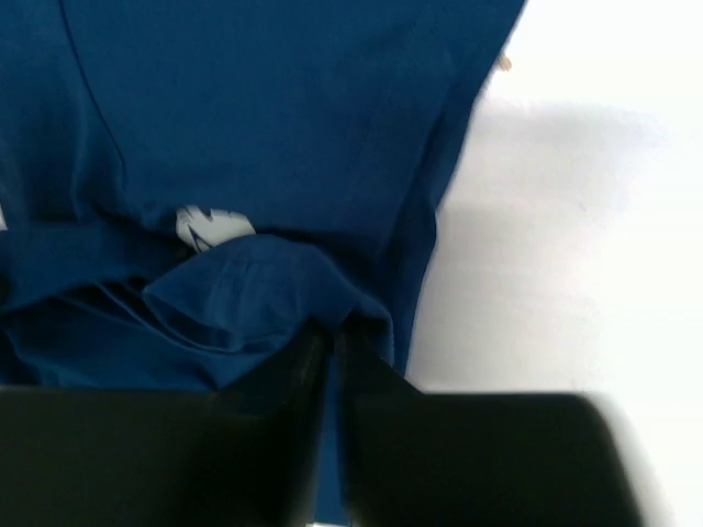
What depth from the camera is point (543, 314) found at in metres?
0.20

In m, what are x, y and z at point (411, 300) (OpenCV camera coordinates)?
(0.027, 0.014, 0.194)

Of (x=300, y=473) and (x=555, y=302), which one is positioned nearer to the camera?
(x=300, y=473)

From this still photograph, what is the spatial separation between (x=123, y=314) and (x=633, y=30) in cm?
23.5

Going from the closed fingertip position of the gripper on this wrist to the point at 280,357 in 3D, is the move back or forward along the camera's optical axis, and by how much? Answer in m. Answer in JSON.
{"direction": "back", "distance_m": 0.052}

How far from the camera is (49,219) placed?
0.685 feet

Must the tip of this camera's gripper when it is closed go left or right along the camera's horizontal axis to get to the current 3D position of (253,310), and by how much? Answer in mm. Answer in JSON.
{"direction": "left", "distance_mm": 29}

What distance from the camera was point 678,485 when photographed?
0.716 feet

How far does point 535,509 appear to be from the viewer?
0.03 m

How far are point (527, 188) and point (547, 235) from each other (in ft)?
0.07

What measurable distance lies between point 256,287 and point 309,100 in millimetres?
78

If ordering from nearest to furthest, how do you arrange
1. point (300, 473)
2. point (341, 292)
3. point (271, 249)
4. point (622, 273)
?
point (300, 473), point (341, 292), point (271, 249), point (622, 273)

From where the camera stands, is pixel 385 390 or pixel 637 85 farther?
pixel 637 85

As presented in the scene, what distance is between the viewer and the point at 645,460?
215 mm

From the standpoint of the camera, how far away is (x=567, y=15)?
15.2 centimetres

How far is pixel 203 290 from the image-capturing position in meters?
0.17

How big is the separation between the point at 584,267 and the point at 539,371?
0.06 metres

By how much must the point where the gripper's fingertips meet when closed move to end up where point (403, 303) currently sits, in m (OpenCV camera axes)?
(0.030, -0.001, 0.046)

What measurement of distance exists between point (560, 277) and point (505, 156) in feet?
0.19

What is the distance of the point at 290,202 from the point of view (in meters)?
0.19

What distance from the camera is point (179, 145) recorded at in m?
0.18

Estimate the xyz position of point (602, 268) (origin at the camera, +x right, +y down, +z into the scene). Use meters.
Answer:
(0.108, -0.001, 0.183)

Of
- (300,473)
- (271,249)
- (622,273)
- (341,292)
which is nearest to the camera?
(300,473)

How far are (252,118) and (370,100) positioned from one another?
50 millimetres

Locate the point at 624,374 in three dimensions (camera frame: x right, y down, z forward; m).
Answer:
(0.128, 0.049, 0.200)

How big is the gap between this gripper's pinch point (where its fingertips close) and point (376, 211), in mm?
55

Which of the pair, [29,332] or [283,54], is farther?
[29,332]
